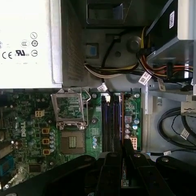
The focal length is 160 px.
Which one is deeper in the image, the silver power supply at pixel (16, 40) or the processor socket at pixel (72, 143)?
It's the processor socket.

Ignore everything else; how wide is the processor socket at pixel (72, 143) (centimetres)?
It's about 4.0 cm across.

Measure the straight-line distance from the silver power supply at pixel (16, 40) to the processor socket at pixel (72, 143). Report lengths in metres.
Looks like 0.195 m.

